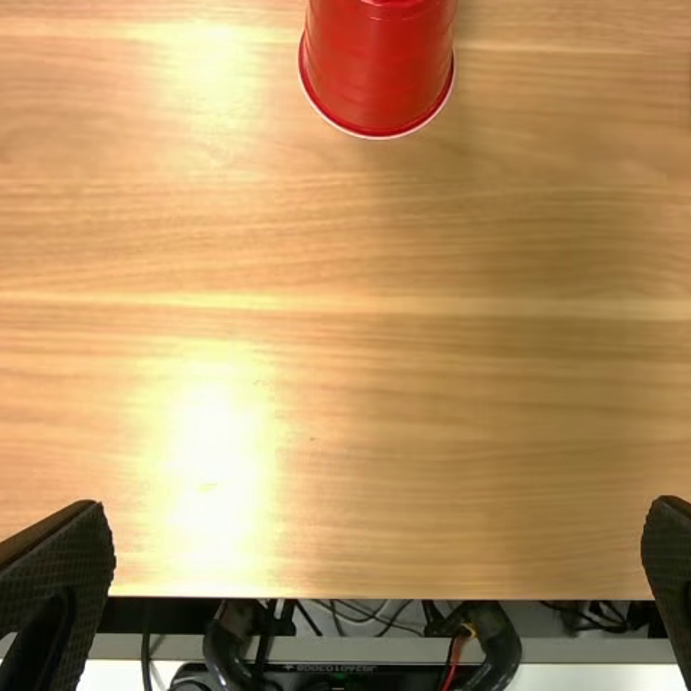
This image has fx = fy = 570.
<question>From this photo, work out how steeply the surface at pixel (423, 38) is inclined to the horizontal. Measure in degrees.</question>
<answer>83°.</answer>
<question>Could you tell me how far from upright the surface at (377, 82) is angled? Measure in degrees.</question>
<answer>6°.</answer>
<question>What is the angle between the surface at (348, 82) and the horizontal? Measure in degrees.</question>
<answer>84°.</answer>
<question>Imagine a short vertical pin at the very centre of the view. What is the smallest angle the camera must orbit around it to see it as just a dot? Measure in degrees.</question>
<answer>1°.</answer>
